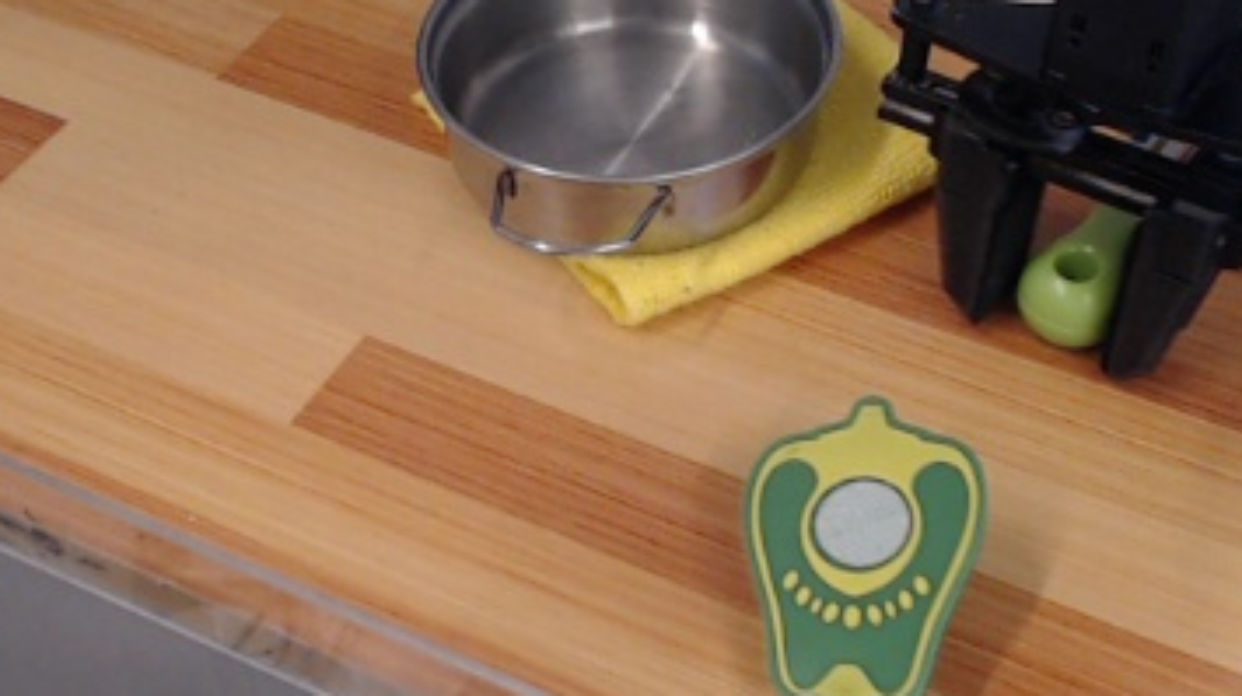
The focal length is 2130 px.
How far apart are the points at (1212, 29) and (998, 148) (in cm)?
4.9
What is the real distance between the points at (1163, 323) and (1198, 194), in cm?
3.1
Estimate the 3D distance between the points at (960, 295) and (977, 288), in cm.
0.4
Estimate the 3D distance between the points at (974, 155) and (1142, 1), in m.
0.054
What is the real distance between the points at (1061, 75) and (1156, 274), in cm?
4.6
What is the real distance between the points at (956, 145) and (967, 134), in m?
0.004
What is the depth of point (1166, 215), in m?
0.429
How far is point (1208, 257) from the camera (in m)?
0.429
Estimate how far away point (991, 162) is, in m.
0.446
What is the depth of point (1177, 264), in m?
0.434
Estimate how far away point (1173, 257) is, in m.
0.433
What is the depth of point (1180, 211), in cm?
42.7
